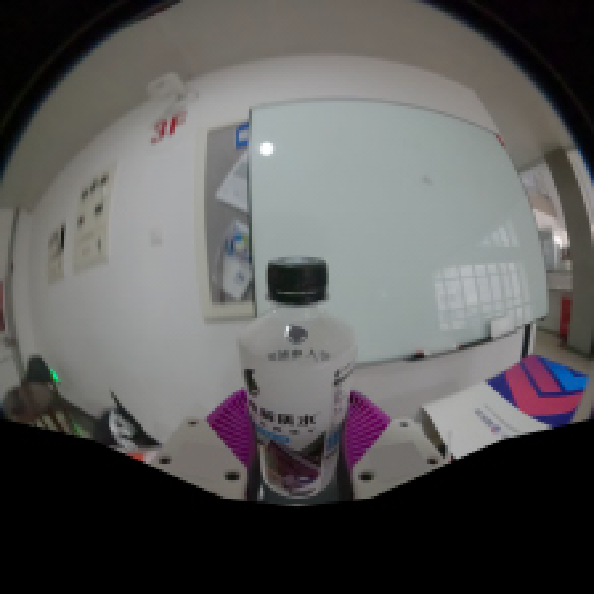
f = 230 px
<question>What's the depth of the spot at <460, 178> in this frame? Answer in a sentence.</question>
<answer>From where the picture was taken, the spot at <460, 178> is about 21.7 in away.</answer>
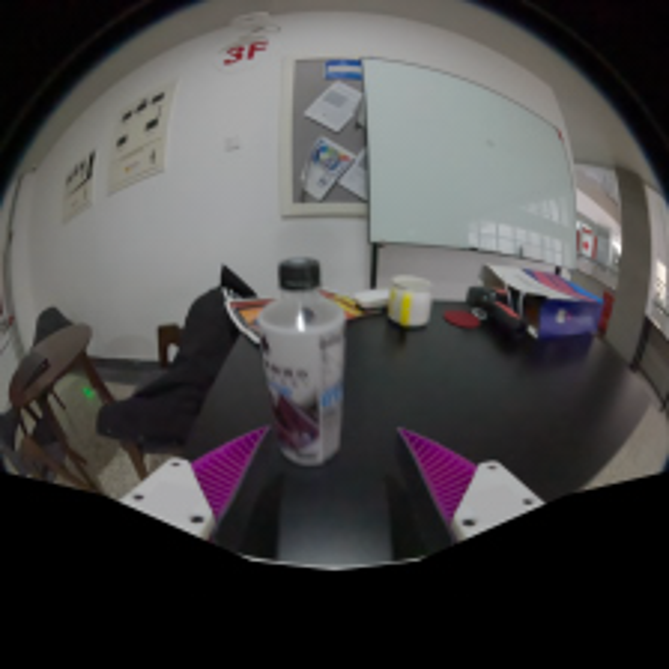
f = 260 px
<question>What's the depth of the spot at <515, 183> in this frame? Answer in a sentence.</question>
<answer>From where the picture was taken, the spot at <515, 183> is about 30.2 in away.</answer>
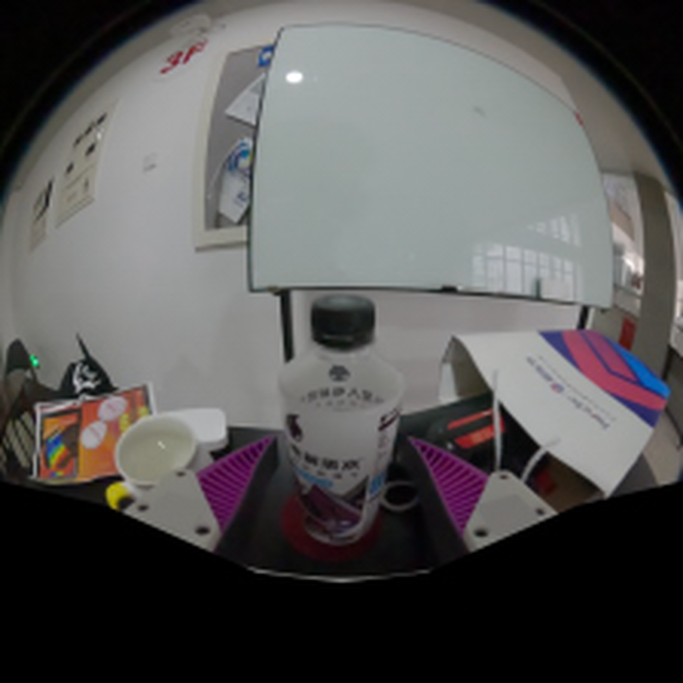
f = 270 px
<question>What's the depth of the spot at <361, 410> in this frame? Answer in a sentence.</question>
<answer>From where the picture was taken, the spot at <361, 410> is about 4.3 in away.</answer>
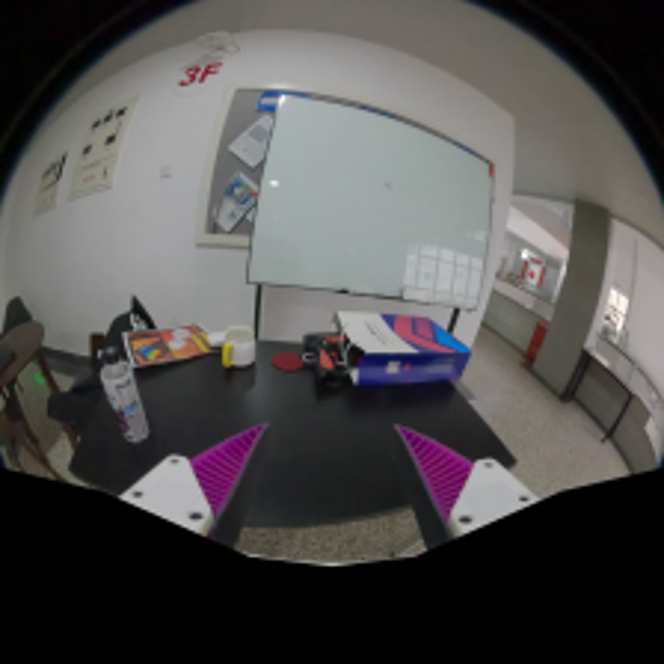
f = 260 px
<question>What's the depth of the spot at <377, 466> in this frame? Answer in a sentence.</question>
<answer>From where the picture was taken, the spot at <377, 466> is about 17.5 in away.</answer>
